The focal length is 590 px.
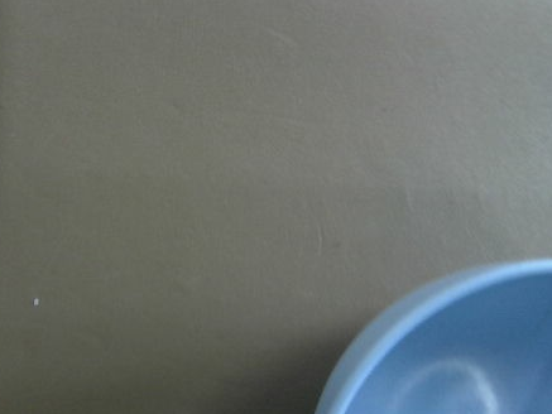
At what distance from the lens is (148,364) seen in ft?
0.64

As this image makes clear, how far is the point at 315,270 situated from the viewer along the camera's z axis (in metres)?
0.20

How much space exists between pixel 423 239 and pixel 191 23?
108 millimetres

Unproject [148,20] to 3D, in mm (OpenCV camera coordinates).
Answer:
(-42, -61, 189)

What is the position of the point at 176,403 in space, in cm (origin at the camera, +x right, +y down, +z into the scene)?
(-3.4, 6.6, 19.7)

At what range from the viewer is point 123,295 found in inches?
7.58

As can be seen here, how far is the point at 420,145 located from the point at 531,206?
47 millimetres

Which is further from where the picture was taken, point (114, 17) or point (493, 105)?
point (493, 105)

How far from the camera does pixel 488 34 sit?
0.21 m

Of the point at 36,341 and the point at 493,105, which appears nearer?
the point at 36,341

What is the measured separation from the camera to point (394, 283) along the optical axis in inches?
8.17

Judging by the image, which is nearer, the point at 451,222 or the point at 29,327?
the point at 29,327

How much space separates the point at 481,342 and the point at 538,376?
2.5 centimetres

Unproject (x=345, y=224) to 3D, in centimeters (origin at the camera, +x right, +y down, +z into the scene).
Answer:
(2.4, 0.6, 20.3)

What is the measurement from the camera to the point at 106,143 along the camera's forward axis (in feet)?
0.62

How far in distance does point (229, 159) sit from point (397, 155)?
0.06 metres

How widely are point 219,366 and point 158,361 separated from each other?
20mm

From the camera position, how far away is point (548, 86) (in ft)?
0.70

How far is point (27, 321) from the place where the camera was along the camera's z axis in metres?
0.19

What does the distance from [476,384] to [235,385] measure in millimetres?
80

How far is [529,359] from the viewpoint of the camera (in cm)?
19.7
